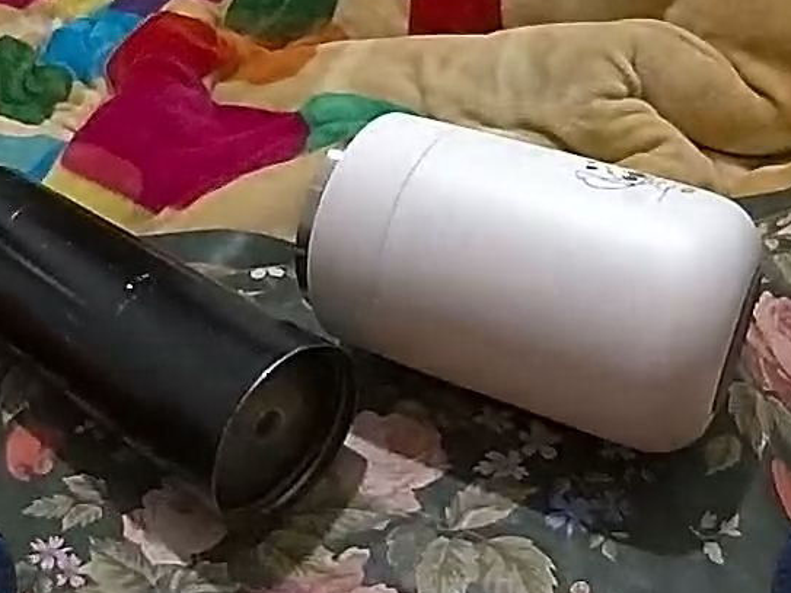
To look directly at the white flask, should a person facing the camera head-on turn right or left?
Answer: Left.
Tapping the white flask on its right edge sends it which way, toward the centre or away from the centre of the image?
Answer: Toward the centre.
